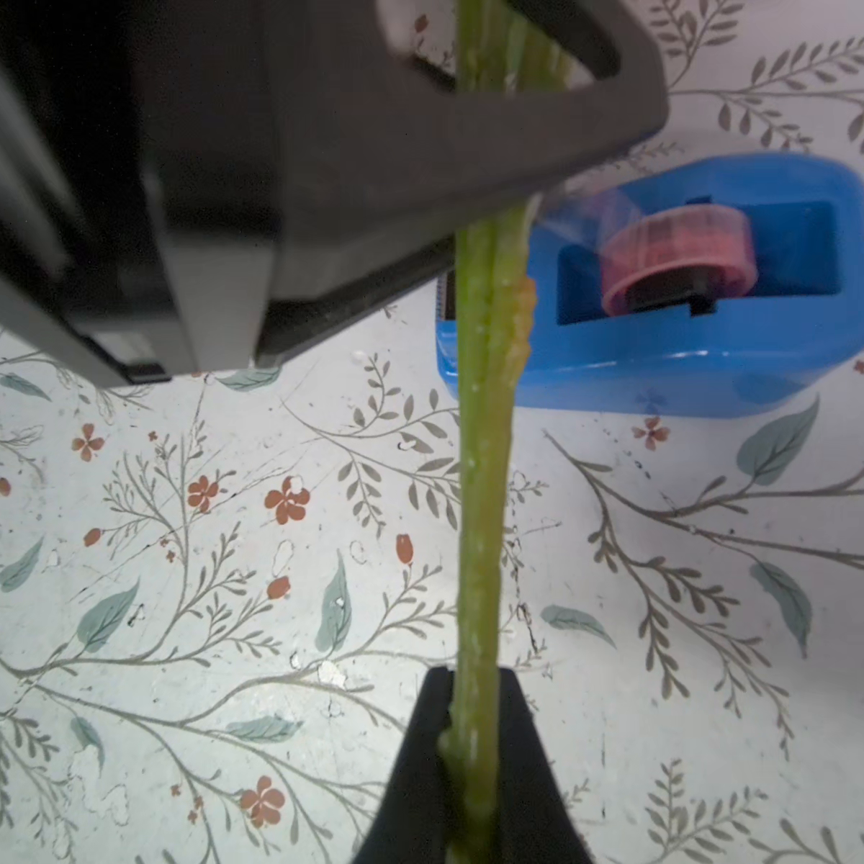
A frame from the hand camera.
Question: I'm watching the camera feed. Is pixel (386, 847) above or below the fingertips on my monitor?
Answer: below

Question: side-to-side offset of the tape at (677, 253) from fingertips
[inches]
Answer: right 1.8

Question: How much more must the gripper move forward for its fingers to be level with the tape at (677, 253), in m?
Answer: 0.050

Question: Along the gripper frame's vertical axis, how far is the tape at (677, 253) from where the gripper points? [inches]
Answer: up 2.8

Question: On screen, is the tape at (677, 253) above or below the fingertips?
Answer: above

